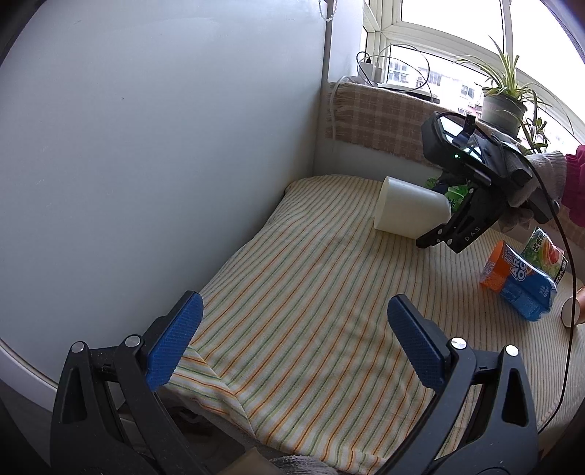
(1) Tell me the distance between the camera and the striped cloth near (311, 310). I need it in centimetres. Round it.
Solution: 19
(2) What's the depth of point (340, 304) in this frame? I need it in centimetres. Round it.
Solution: 20
(3) Length of the straight line joining the striped cloth near (311, 310) and point (340, 304)? I need it in centimetres. Round it.
Solution: 3
(4) Distance of point (181, 205) from the lens? I need it in centimetres. Round it.
Solution: 21
(5) Please tell me the depth of point (180, 278) as seen from the camera. I need it in centimetres. Round it.
Solution: 23
(6) From where this photo was taken, how far away is point (468, 309)? I need it in centimetres. Round it.
Solution: 19
